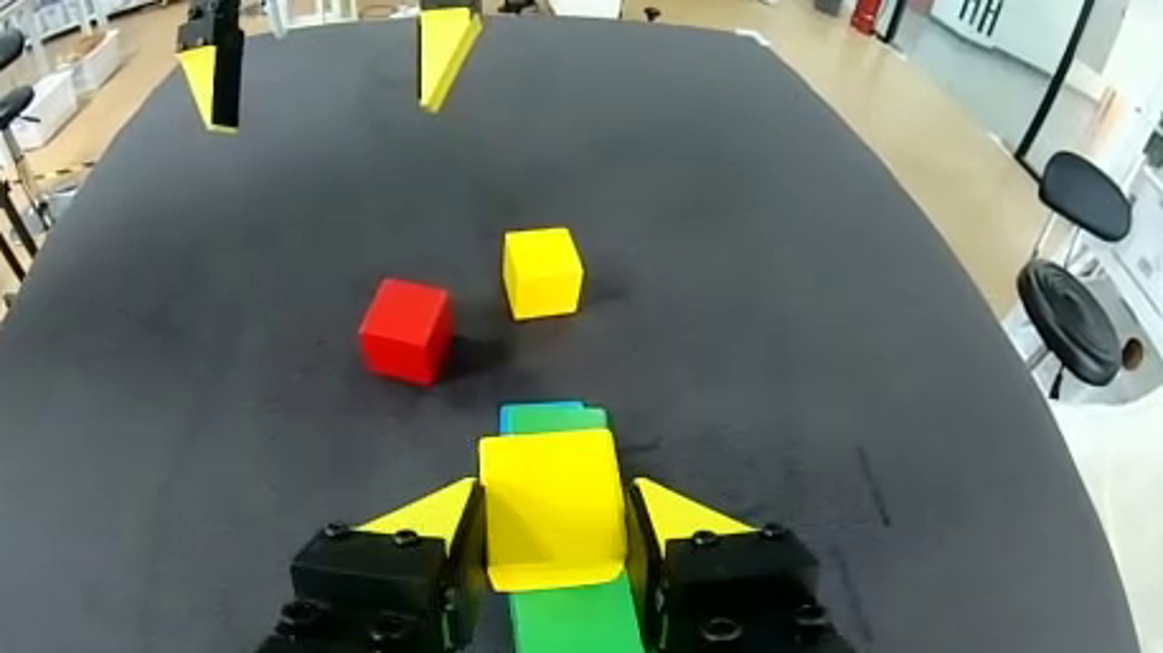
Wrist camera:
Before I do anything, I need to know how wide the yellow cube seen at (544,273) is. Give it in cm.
Roughly 3.5 cm.
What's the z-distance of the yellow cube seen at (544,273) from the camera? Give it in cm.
Roughly 23.7 cm.
